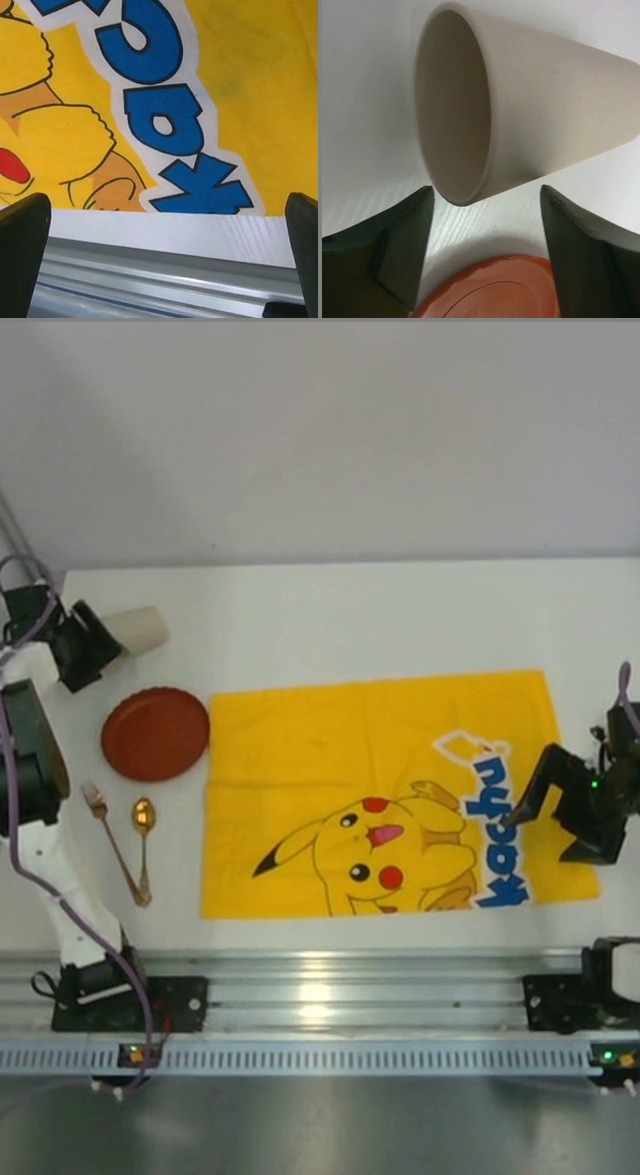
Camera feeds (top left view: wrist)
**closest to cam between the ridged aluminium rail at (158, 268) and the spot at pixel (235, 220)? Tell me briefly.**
The spot at pixel (235, 220) sits closer.

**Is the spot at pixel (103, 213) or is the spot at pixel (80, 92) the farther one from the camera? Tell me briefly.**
Probably the spot at pixel (103, 213).

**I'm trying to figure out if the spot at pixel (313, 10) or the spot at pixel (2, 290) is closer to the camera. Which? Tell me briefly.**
It looks like the spot at pixel (2, 290) is nearer.

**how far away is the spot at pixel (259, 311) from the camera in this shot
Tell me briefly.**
Maybe 0.303 m.

